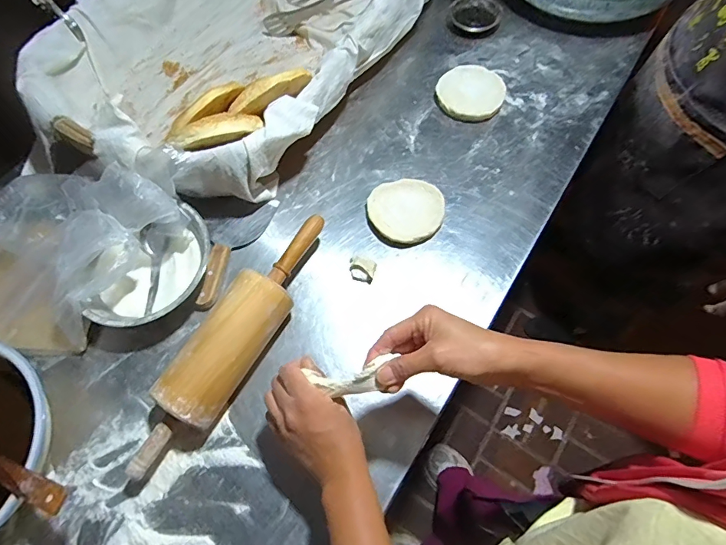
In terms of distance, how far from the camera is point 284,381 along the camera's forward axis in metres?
0.426

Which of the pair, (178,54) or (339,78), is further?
(178,54)

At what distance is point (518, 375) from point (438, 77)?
55.3 cm

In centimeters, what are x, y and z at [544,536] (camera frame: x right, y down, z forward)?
(13.6, 19.9, 33.1)

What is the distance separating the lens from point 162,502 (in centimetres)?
48.8

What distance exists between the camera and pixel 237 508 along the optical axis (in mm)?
486

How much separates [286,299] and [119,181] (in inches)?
9.86

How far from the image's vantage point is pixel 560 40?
0.762 metres

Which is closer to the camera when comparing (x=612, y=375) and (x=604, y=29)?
(x=612, y=375)

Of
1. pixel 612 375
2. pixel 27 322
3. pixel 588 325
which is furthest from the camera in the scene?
pixel 588 325

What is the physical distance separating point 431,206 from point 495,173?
12.0 centimetres

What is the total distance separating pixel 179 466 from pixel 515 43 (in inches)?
32.56

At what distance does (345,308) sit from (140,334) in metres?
0.281

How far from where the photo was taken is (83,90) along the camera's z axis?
2.247ft

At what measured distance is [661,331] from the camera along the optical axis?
106.7cm

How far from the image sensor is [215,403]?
1.564 ft

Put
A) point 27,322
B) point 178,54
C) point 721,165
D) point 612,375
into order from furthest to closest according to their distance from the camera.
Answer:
point 178,54
point 721,165
point 27,322
point 612,375

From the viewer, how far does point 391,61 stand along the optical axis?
74.7 centimetres

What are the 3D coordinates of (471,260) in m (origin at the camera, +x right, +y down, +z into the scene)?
(0.149, -0.017, 0.600)

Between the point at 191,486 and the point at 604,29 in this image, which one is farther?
the point at 604,29

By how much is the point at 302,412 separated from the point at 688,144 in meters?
0.706

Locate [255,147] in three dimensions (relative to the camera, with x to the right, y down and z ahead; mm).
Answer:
(-142, -163, 548)

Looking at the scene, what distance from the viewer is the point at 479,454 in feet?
4.072
